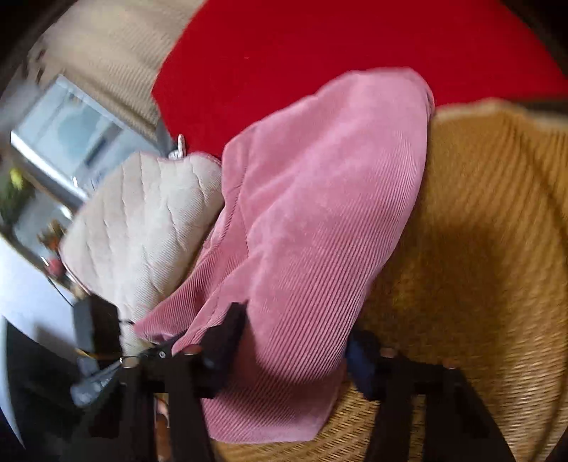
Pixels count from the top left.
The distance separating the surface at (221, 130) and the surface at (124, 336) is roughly 51 centimetres.
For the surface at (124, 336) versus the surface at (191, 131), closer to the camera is the surface at (124, 336).
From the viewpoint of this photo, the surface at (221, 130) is 45 centimetres away.
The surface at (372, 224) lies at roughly 11 centimetres from the camera.
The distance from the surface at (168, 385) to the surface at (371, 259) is 10 centimetres.
